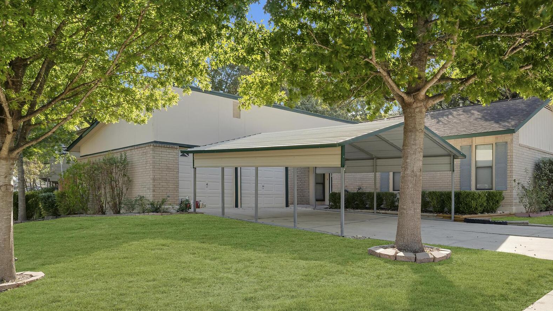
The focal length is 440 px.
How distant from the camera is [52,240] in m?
11.1

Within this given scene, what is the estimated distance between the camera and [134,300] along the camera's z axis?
5662mm

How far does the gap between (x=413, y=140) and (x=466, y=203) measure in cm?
893

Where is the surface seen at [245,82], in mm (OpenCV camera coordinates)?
(-729, -1737, 10427)

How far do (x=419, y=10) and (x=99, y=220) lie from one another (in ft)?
39.6

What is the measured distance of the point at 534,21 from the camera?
588 cm

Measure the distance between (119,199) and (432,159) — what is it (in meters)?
12.3

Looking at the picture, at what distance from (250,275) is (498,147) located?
44.0ft

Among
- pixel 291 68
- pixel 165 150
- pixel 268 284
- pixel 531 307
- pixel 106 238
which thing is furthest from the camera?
pixel 165 150

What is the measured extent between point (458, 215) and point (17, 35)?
13.9 m

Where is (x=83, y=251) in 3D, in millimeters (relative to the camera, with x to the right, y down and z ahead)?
(-3994, 1993, 9329)

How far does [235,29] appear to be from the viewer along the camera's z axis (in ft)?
28.9

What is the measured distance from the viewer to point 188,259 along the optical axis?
8093 mm

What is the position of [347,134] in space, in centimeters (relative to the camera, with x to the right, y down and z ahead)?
(190, -56, 1163)

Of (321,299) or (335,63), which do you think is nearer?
(321,299)

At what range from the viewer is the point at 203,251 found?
8.88 metres

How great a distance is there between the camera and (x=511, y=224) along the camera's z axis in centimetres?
1331

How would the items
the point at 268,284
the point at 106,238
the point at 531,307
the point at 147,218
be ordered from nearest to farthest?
the point at 531,307 → the point at 268,284 → the point at 106,238 → the point at 147,218

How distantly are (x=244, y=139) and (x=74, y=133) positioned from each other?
35.9 feet

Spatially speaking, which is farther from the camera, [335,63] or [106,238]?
[106,238]

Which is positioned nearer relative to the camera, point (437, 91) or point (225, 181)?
point (437, 91)

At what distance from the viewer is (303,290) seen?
19.6 feet

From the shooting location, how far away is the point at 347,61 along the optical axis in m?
7.30
